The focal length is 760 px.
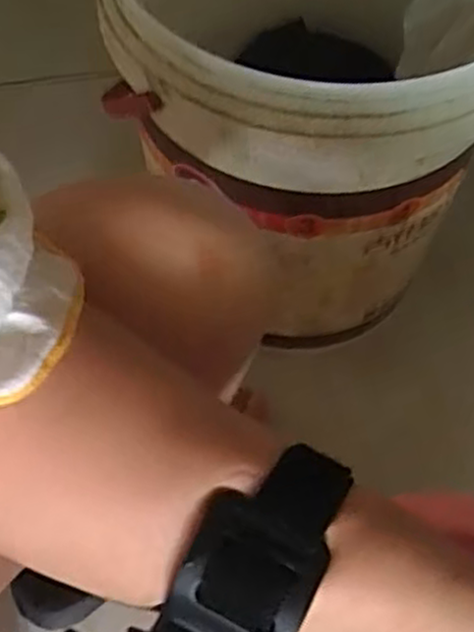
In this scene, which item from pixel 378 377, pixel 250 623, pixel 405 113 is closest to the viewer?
pixel 250 623

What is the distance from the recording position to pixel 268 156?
47.9cm

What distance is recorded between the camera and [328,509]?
0.216 m

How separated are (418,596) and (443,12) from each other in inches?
18.36

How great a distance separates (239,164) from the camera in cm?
49.5

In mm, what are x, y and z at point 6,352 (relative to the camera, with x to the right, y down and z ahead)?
(-66, 10, 216)

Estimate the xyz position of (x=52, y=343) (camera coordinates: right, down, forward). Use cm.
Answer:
(-5.3, 0.8, 21.8)

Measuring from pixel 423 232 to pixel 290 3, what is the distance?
0.254 metres

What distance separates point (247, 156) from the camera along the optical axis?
0.484 metres

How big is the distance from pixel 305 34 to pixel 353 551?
61.8 cm

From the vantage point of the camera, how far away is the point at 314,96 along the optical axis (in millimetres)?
425

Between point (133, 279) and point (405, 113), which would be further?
point (405, 113)

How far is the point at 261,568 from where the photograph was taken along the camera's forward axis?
0.206m

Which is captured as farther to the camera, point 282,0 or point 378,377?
point 378,377

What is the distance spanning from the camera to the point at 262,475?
218 millimetres

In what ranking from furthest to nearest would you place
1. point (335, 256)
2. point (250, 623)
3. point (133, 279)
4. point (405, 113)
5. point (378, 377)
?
point (378, 377)
point (335, 256)
point (405, 113)
point (133, 279)
point (250, 623)

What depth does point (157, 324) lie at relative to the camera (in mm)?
294

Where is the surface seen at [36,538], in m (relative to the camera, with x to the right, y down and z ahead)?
(-0.059, 0.066, 0.227)

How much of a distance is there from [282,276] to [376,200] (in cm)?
11.0

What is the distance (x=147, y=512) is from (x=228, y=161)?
31.9 cm

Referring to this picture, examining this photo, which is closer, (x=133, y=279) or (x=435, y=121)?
(x=133, y=279)

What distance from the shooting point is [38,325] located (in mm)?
222

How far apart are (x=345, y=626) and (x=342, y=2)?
0.613 m
